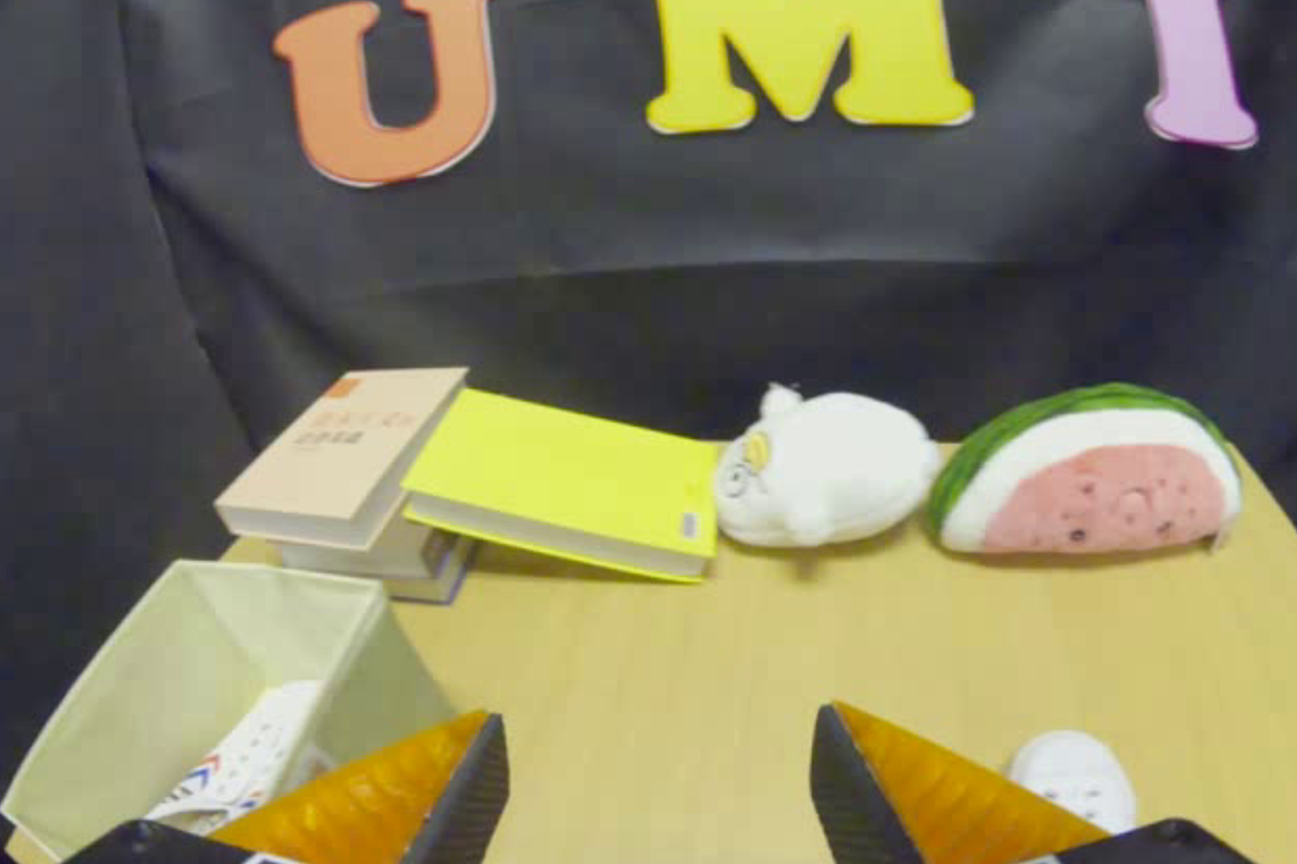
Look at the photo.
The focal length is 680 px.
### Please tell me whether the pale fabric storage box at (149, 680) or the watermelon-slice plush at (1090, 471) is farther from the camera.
watermelon-slice plush

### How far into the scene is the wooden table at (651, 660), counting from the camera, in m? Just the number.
0.478

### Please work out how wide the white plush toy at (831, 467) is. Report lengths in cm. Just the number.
18.0

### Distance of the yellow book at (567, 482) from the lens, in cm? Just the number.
55.4

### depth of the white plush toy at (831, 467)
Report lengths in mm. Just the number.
517

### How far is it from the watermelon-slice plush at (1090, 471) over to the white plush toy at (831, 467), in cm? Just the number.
20.9

